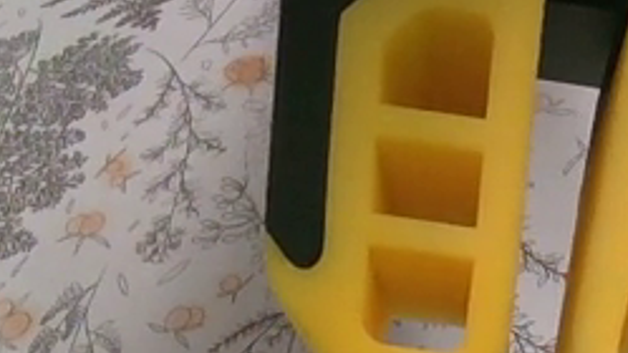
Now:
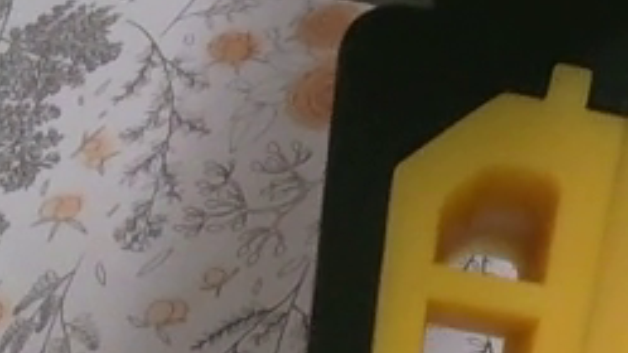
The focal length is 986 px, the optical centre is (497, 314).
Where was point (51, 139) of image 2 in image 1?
[76, 161]
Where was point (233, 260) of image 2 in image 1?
[247, 268]
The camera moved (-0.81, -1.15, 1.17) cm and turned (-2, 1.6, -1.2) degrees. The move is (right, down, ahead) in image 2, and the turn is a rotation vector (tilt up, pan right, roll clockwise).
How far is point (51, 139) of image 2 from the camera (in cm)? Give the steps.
Match in image 1: (76, 161)
Lens distortion: small
Without the rotation = (76, 161) rotated by (2, -1.6, 1.2) degrees = (44, 114)
Disparity in y = 114 − 139 = -25 px
Pixels from centre = 114 − 314 = -200 px
Depth = (focal length × move down − pixels from centre × move ahead) ÷ disparity = (986 × (-1.15) − (-200) × 1.17) ÷ (-25) = (-1133.9 − (-234)) ÷ (-25) = -899.9 ÷ (-25) = 36.0 cm
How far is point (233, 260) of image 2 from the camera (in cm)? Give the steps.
Match in image 1: (247, 268)
Lens distortion: small
Without the rotation = (247, 268) rotated by (2, -1.6, 1.2) degrees = (218, 227)
Disparity in y = 227 − 260 = -33 px
Pixels from centre = 227 − 314 = -87 px
Depth = (focal length × move down − pixels from centre × move ahead) ÷ disparity = (986 × (-1.15) − (-87) × 1.17) ÷ (-33) = (-1133.9 − (-101.79)) ÷ (-33) = -1032.11 ÷ (-33) = 31.3 cm
